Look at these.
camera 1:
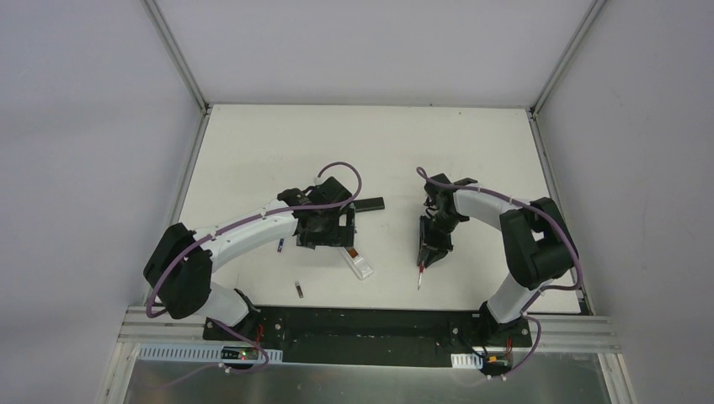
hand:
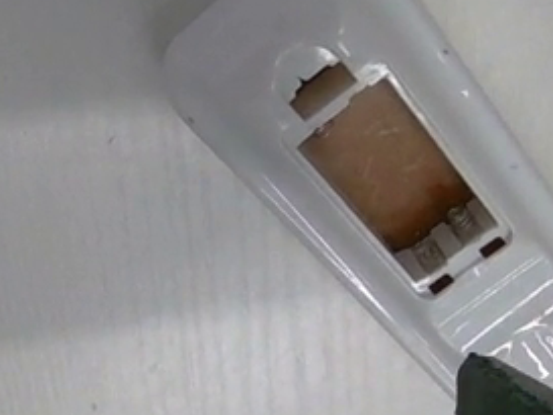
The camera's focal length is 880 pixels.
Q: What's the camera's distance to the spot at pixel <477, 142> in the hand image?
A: The camera is 17.9 centimeters from the spot at pixel <477, 142> in the hand image.
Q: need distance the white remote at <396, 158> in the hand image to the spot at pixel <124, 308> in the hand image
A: That's roughly 6.9 centimeters.
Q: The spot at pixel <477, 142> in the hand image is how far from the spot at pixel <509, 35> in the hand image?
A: About 2.4 centimeters, straight-line.
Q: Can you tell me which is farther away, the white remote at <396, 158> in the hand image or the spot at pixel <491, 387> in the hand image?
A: The white remote at <396, 158> in the hand image, it's more distant.
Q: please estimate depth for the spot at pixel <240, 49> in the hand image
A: 17.1 centimeters, roughly.
